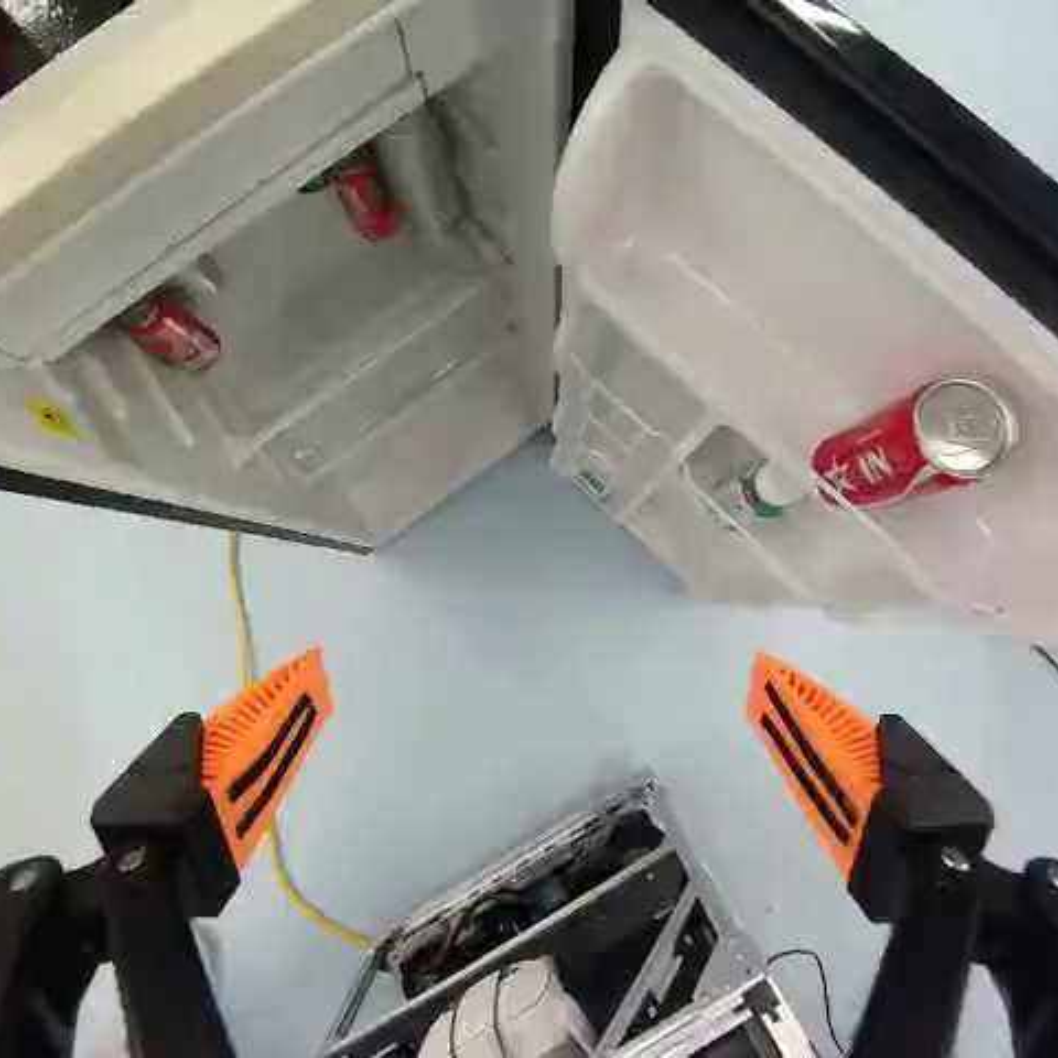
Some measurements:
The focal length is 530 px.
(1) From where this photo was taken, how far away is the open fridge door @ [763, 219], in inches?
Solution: About 11.2 in from the camera.
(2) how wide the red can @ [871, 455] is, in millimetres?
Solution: Roughly 50 mm.
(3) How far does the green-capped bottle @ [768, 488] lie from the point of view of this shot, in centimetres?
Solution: Its depth is about 42.8 cm.
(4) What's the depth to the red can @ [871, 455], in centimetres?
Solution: The camera is 29.3 cm from the red can @ [871, 455].
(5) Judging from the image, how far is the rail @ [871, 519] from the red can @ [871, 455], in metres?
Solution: approx 0.059 m
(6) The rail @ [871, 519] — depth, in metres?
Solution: 0.335 m, roughly.
